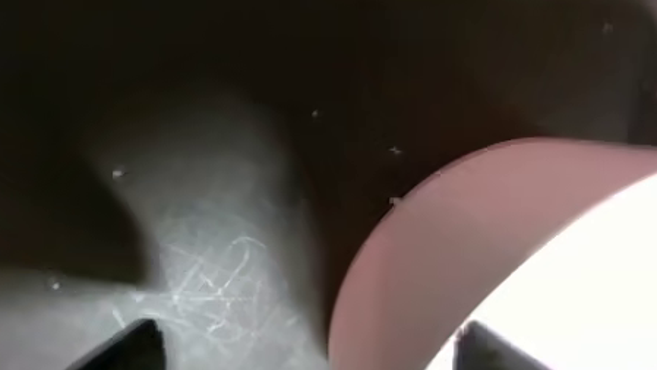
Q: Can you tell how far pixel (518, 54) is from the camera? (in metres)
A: 0.113 metres.
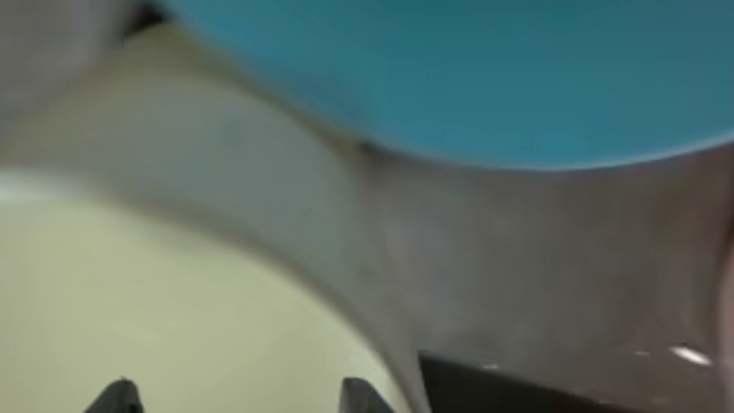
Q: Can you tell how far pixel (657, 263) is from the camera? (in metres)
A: 0.166 metres.
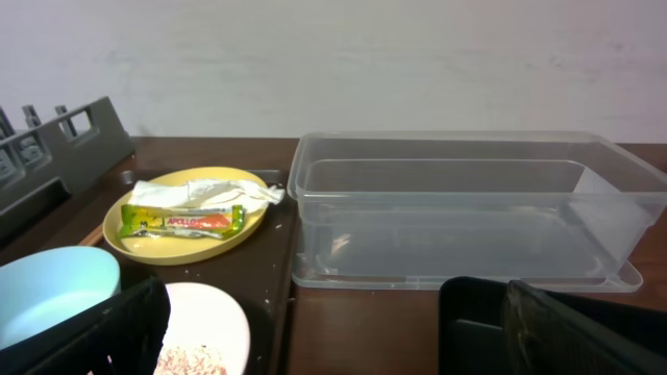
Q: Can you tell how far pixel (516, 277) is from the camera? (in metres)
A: 0.316 metres.
